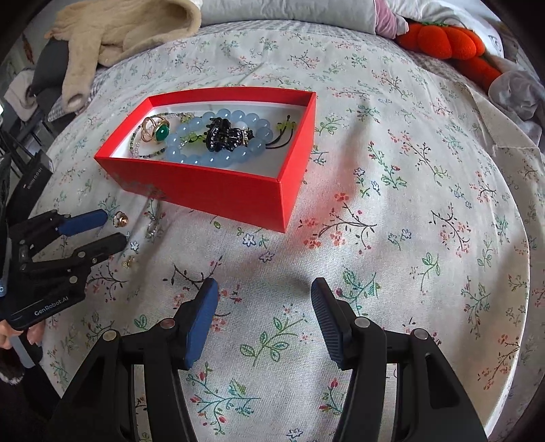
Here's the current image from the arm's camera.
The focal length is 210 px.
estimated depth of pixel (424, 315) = 110 millimetres
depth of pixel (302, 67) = 285 millimetres
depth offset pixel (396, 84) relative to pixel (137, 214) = 72 millimetres
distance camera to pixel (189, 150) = 135 millimetres
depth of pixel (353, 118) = 195 millimetres
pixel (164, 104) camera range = 175 millimetres
